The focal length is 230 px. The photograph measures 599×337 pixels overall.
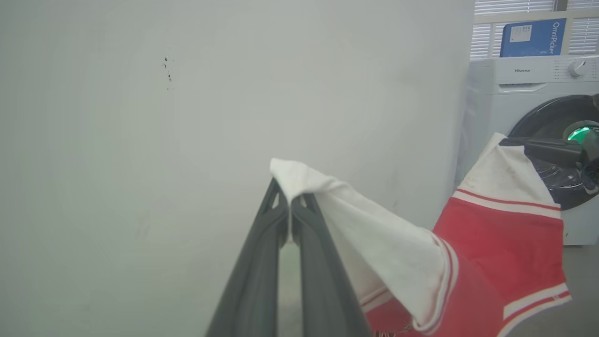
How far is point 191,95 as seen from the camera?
39.0 cm

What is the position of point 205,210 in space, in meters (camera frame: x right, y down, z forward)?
(-0.175, 0.093, 0.435)

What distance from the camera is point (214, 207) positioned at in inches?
17.44

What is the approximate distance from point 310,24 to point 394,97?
33.0 centimetres

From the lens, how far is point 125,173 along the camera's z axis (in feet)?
1.177

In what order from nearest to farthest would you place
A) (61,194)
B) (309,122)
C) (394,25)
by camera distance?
1. (61,194)
2. (309,122)
3. (394,25)

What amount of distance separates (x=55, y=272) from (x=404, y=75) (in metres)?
0.871

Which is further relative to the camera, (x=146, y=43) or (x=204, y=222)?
(x=204, y=222)

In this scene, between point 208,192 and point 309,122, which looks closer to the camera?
point 208,192

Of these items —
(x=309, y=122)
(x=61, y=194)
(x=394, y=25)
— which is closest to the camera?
(x=61, y=194)

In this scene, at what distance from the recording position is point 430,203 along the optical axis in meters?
0.852

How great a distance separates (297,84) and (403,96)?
1.215 ft

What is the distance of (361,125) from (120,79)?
518mm

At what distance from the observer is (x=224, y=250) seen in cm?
47.0

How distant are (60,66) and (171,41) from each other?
153 millimetres

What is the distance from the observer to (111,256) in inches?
14.41

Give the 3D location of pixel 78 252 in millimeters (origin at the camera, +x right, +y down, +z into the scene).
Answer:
(-341, 142, 341)

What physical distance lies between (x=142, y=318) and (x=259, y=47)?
553 millimetres

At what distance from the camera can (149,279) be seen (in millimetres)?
404

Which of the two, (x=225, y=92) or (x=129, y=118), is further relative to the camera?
(x=225, y=92)

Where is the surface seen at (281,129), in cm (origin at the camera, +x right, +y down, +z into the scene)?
(-3.4, -7.0, 49.1)

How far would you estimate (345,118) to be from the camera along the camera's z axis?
578 millimetres

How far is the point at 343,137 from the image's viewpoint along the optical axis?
58.9 centimetres
